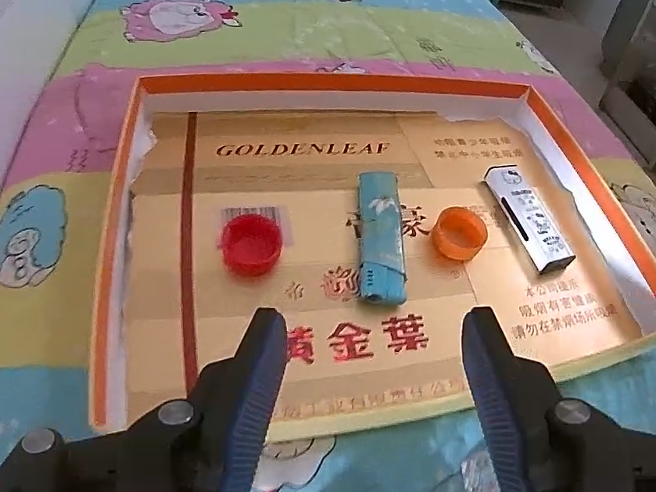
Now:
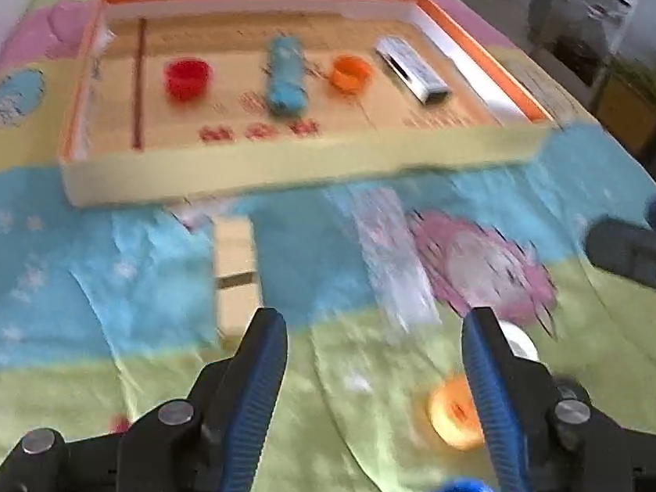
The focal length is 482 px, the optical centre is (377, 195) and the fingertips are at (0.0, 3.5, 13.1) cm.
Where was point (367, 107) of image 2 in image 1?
[477, 283]
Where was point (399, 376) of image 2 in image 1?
out of view
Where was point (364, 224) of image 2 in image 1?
out of view
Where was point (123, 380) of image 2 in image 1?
out of view
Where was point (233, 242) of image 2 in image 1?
out of view
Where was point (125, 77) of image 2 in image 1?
[170, 227]
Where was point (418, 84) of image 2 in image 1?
[537, 246]
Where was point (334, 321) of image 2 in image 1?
out of view
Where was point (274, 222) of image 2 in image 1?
[368, 482]
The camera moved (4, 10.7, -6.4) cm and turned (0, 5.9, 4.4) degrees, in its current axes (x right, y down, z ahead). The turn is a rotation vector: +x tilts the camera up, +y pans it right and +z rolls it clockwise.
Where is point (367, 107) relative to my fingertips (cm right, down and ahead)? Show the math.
Same point in image 1: (477, 283)
Lens distortion: small
Without the rotation = (477, 283) rotated by (0, -5.9, -4.4) degrees = (432, 276)
Shift in y = 276 - 107 = 169 px
Pixels from centre = 276 - 195 = 81 px
Depth = (focal length · move down - pixels from centre · move ahead) / shift = (482 · 10.7 - 81 · (-6.4)) / 169 = (5157.4 - (-518.4)) / 169 = 5675.8 / 169 = 33.6 cm
Right of the camera = (x - centre x) · depth / focal length = (367 - 377) · 33.6 / 482 = -0.7 cm
Down from the camera = (y - centre y) · depth / focal length = (107 - 195) · 33.6 / 482 = -6.1 cm
Offset = (right, down, depth) - fingertips = (-0.7, -6.1, 33.6) - (0.0, 3.5, 13.1) = (-0.7, -9.6, 20.5) cm
Between the fingers? no
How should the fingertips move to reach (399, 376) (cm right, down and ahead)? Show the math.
Same point in image 1: out of view, so can't triangulate
Estimated depth ≈ 19.2 cm
Right of the camera ≈ 1.0 cm
Down from the camera ≈ 7.6 cm
Offset = (right, down, depth) - fingertips = (1.0, 7.6, 19.2) - (0.0, 3.5, 13.1) = (1.0, 4.1, 6.1) cm
Between the fingers? no
